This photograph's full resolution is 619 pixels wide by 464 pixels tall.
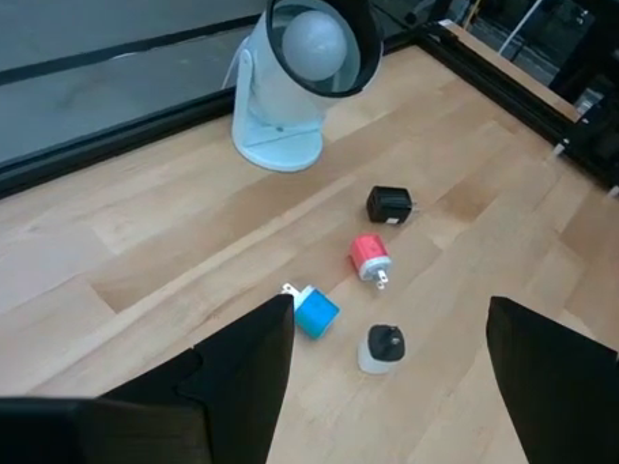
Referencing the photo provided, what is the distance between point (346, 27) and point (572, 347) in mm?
398

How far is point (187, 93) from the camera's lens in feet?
6.229

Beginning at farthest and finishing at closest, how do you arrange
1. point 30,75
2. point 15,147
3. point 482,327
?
1. point 30,75
2. point 15,147
3. point 482,327

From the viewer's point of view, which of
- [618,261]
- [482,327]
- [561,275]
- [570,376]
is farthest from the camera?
[618,261]

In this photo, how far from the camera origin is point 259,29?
1.254ft

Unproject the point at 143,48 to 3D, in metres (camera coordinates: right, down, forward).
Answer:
(-0.726, -0.810, 2.011)

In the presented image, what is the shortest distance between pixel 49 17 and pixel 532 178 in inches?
83.69

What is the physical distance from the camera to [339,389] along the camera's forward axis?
35.8cm

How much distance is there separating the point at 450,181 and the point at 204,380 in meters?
0.547

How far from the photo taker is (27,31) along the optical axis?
1872 mm

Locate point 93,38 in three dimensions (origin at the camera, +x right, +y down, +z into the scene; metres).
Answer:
(-0.913, -0.820, 1.952)

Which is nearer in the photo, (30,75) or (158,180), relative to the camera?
(158,180)

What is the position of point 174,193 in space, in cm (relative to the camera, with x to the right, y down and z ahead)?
(-12.9, -3.7, 43.8)

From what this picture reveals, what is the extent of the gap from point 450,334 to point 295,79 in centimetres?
27.6

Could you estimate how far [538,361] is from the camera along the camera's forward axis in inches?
3.06

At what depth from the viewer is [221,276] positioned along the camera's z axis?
1.294 ft

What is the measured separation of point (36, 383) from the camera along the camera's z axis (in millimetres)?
309

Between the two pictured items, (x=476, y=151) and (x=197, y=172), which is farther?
(x=476, y=151)

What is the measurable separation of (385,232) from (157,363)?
263mm

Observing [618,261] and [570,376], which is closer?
[570,376]

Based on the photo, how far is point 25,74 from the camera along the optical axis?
5.658 ft

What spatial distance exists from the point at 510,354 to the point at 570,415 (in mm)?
20

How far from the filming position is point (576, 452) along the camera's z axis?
2.63 inches
